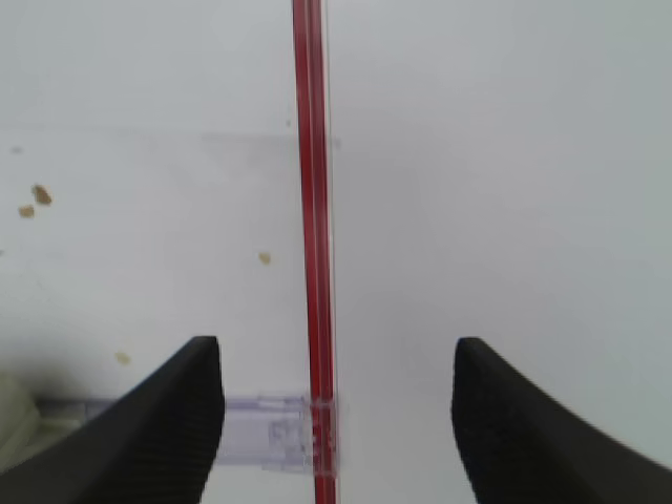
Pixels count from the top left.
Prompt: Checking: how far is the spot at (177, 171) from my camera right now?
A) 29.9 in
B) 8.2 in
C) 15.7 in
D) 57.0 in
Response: B)

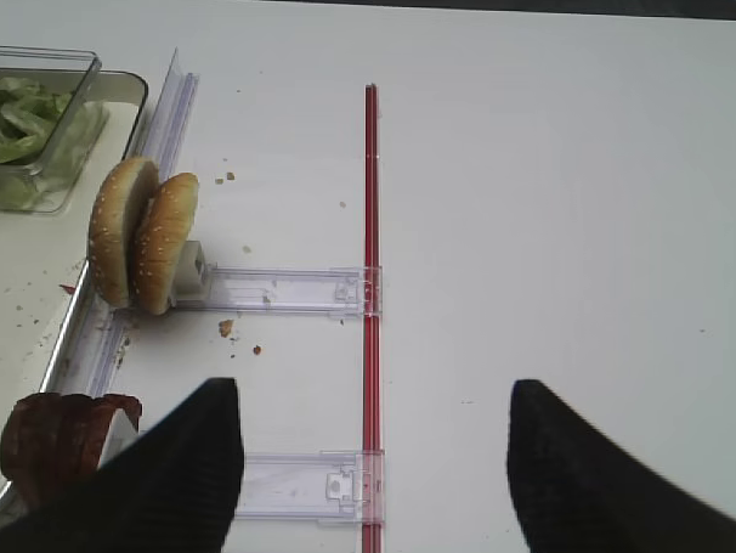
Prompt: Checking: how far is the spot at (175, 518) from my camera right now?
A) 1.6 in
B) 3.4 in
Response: B)

